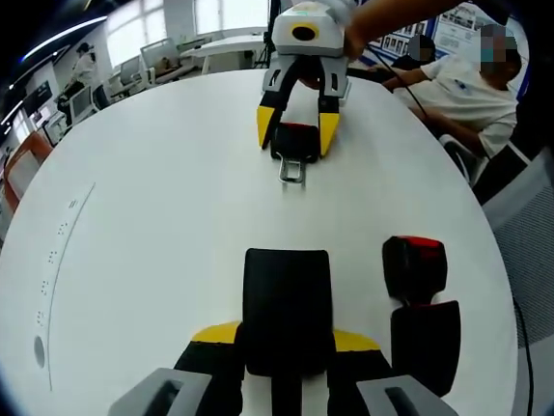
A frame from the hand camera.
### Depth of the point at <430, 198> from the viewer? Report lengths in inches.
The z-distance from the camera to the point at <430, 198> is 7.7in.

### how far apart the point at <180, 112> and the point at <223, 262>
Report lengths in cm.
A straight line from the point at <180, 112> to the point at <223, 262> would be 29.6cm long.

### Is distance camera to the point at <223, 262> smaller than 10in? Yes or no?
yes

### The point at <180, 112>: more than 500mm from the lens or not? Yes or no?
no

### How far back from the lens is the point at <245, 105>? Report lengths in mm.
Seen from the camera, the point at <245, 105> lies at a depth of 309mm.

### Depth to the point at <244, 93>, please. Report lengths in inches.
The point at <244, 93> has a depth from the camera of 13.8in.

